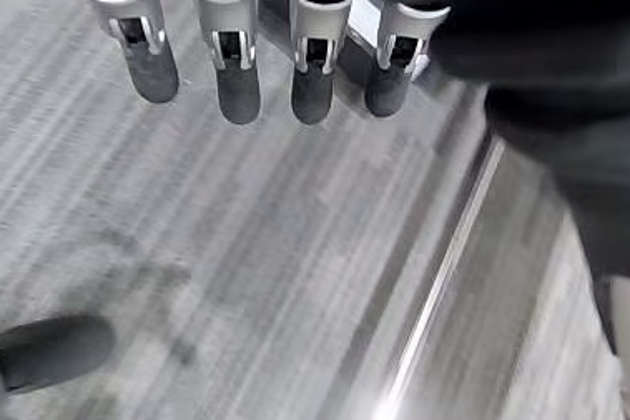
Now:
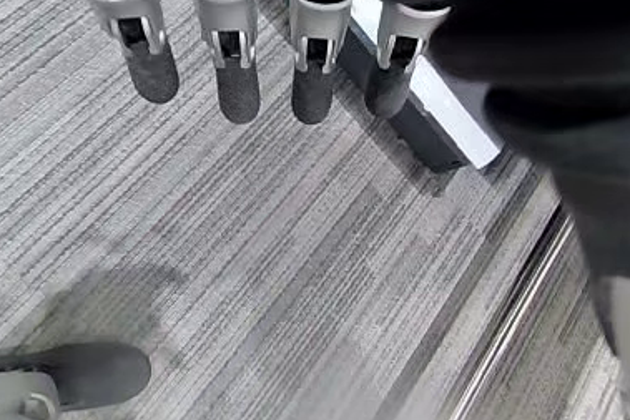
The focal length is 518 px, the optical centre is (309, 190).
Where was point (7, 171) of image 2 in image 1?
out of view
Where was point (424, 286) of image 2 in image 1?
[381, 209]
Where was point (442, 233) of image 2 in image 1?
[390, 154]
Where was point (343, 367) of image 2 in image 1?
[311, 302]
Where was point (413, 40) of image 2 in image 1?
on the gripper
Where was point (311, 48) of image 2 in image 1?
on the gripper
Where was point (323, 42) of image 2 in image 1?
on the gripper
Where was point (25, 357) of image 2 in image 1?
out of view
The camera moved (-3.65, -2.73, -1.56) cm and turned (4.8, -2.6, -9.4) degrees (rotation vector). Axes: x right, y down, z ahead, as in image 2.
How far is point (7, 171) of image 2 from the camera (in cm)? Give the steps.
In image 1: out of view, so can't triangulate
Depth ≈ 53.0 cm
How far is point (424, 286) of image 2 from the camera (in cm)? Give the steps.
In image 1: (381, 209)
Lens distortion: small
Corrected for the turn = (381, 209) rotated by (-4.8, 2.6, 9.4) degrees = (398, 266)
Disparity in x = 398 - 424 = -26 px
Pixels from centre = 398 - 309 = 89 px
Depth = (focal length · move right - pixels from centre · move ahead) / disparity = (518 · (-3.65) - 89 · (-1.56)) / (-26) = (-1890.7 - (-138.84)) / (-26) = -1751.86 / (-26) = 67.4 cm
